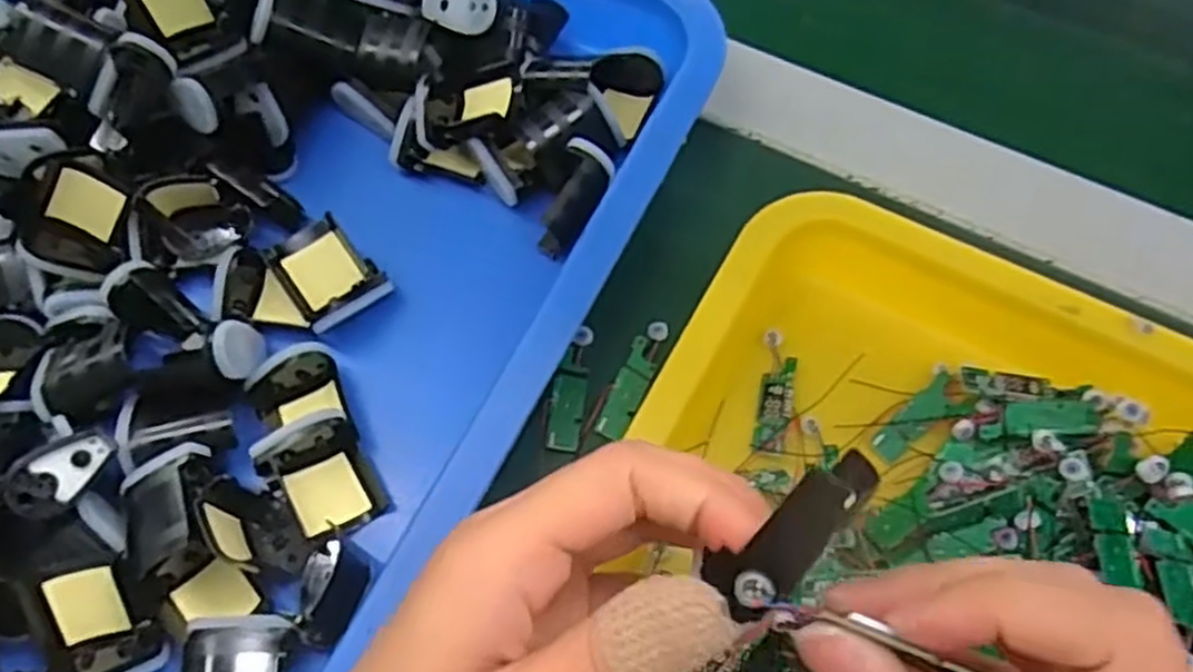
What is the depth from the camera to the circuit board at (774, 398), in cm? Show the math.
Edge pixels: (786, 357), (770, 452)
Physical size across the line of sight ≈ 3.7 cm
Size in pixels = √((786 - 770)² + (452 - 357)²) = 96 px
Focal length ≈ 840 px
Depth = focal length × physical size / size in pixels = 840 × 3.7 / 96 = 32.4 cm
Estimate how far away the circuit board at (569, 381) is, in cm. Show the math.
Edge pixels: (580, 325), (562, 453)
Physical size across the line of sight ≈ 5.2 cm
Size in pixels = √((580 - 562)² + (453 - 325)²) = 129 px
Depth = focal length × physical size / size in pixels = 840 × 5.2 / 129 = 33.9 cm
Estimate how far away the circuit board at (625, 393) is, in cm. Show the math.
Edge pixels: (652, 341), (603, 438)
Physical size across the line of sight ≈ 4.3 cm
Size in pixels = √((652 - 603)² + (438 - 341)²) = 109 px
Depth = focal length × physical size / size in pixels = 840 × 4.3 / 109 = 33.1 cm
